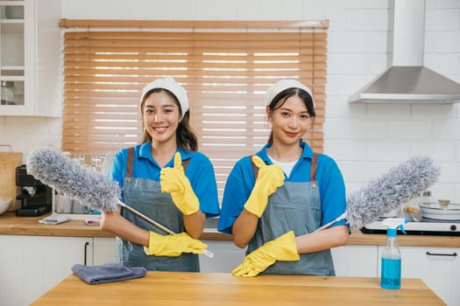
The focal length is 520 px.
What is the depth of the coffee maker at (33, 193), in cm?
299.0
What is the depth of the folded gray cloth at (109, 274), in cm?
163.0
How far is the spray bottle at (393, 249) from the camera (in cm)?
157.2
